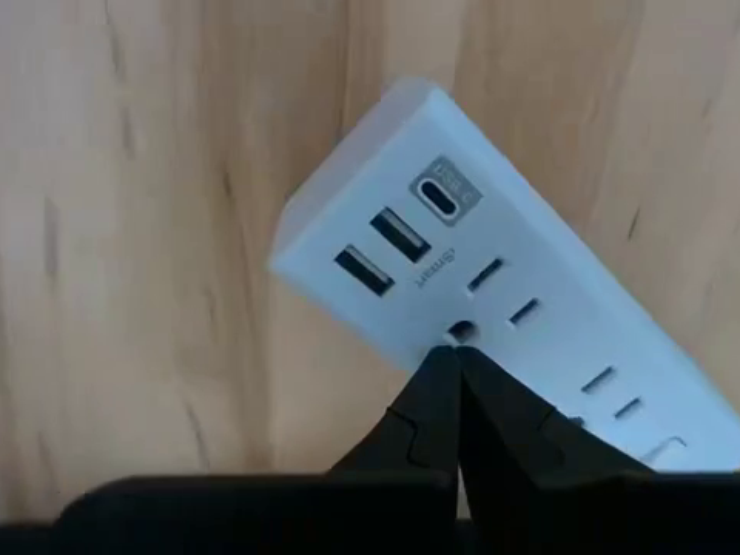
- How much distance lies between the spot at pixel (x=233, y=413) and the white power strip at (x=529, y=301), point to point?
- 10.3 cm
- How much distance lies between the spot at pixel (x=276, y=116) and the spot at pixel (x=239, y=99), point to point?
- 0.9 cm
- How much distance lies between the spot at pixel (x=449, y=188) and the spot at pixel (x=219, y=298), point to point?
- 7.9 cm
